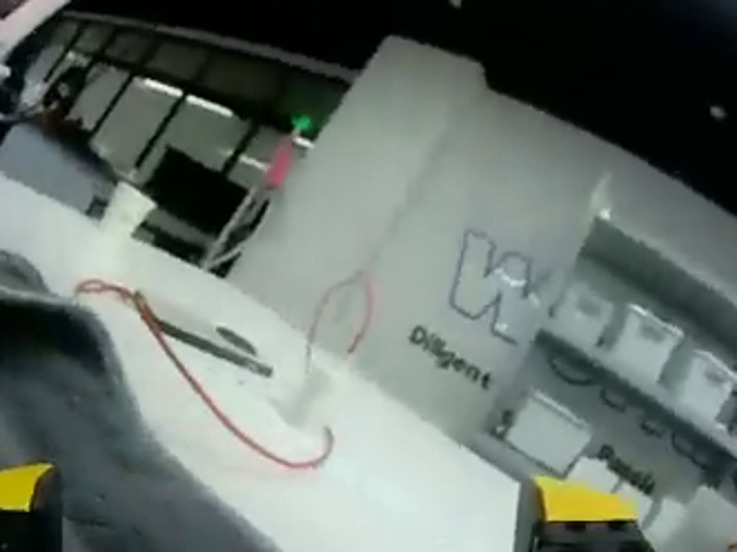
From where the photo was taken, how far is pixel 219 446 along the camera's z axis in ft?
0.862

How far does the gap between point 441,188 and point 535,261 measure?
710mm

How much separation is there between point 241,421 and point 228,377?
0.298 feet

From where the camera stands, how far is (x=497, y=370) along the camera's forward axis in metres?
2.509

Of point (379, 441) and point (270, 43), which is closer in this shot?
point (379, 441)

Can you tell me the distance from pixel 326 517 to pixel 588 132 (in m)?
3.000

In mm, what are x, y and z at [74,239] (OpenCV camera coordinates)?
(-355, -44, 494)

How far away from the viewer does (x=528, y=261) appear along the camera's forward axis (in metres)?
2.600

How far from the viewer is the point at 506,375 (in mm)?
1894

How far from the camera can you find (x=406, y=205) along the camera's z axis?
2824 mm

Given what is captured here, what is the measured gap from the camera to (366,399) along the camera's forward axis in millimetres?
764

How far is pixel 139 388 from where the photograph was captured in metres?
0.262

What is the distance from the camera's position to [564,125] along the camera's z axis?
2.716 metres

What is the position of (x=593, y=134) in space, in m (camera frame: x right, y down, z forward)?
(1.464, -0.862, 2.667)

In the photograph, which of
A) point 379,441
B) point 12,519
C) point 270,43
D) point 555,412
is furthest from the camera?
point 270,43

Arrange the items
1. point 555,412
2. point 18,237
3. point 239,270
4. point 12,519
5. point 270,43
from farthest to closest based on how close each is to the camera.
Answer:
point 270,43 → point 239,270 → point 555,412 → point 18,237 → point 12,519

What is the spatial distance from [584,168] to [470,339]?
1.252 m

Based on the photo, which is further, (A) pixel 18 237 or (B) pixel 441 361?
(B) pixel 441 361

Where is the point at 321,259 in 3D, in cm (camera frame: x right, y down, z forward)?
(-26.4, -9.4, 267.2)

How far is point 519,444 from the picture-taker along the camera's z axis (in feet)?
6.688

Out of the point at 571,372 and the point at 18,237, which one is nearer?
the point at 18,237

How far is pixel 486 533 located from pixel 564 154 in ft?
8.874

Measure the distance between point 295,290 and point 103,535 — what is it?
258.2 cm
